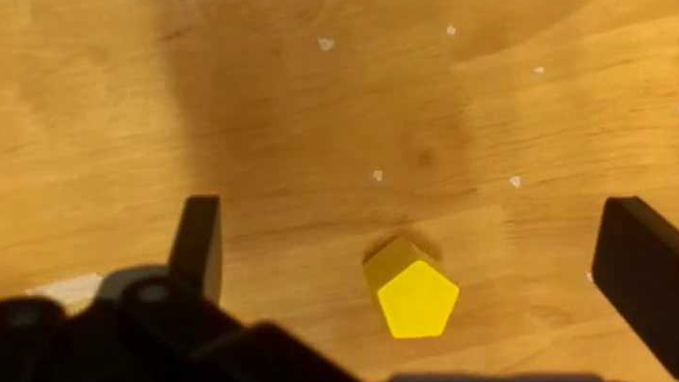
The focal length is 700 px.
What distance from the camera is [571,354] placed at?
39.2 centimetres

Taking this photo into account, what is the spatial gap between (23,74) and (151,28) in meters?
0.067

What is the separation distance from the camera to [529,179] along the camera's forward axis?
1.214ft

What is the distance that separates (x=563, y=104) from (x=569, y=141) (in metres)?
0.020

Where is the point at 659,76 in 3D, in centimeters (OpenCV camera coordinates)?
(16.2, -5.9, 36.8)

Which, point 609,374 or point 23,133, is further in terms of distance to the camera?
point 609,374

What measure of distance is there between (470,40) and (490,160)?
0.062m

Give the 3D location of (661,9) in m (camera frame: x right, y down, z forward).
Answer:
(0.161, -0.092, 0.361)

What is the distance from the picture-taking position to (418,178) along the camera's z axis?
363 millimetres

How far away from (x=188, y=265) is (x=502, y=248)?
0.276 meters

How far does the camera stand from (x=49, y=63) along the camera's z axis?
0.329 metres

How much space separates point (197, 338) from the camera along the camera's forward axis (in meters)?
0.098

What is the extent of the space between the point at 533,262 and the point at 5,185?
10.82 inches

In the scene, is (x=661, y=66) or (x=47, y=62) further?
(x=661, y=66)

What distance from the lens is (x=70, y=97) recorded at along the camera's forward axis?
333 mm

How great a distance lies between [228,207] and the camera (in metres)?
0.353

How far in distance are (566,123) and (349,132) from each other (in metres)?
0.112

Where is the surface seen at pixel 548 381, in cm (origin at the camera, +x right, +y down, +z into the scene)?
(2.9, 2.6, 10.0)

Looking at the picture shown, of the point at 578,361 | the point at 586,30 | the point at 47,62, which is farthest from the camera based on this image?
the point at 578,361

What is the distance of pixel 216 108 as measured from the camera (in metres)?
0.343

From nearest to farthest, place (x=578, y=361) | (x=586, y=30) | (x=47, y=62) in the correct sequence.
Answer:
(x=47, y=62)
(x=586, y=30)
(x=578, y=361)

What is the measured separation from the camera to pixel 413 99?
0.354 meters

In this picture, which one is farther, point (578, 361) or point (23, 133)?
point (578, 361)
